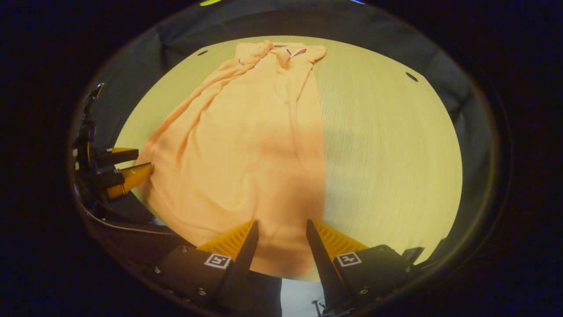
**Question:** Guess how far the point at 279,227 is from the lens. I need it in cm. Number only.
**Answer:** 15.3

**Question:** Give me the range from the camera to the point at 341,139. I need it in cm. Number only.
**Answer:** 18.0

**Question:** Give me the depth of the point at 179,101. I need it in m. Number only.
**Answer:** 0.236

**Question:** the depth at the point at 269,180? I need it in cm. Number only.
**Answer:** 17.3

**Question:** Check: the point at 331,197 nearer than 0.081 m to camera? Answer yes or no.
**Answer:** No.

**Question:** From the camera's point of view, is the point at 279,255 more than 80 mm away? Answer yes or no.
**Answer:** Yes.

